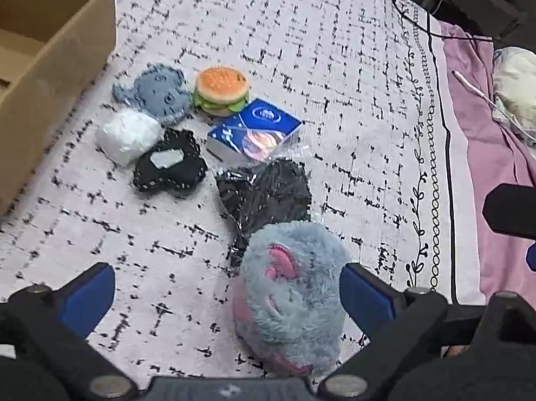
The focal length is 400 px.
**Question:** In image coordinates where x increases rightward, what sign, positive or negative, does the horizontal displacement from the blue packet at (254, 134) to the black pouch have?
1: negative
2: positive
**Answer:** 1

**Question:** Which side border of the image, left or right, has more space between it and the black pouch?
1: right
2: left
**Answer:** 1

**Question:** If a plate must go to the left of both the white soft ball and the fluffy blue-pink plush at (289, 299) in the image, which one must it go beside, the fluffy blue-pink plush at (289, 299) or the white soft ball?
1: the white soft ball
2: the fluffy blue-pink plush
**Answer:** 1

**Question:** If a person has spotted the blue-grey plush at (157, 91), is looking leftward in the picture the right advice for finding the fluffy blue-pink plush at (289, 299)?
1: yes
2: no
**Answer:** 2

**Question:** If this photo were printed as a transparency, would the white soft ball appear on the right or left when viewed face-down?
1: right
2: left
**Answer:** 1

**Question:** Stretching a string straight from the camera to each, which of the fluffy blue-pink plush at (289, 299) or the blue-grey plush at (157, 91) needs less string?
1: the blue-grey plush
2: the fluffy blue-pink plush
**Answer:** 2

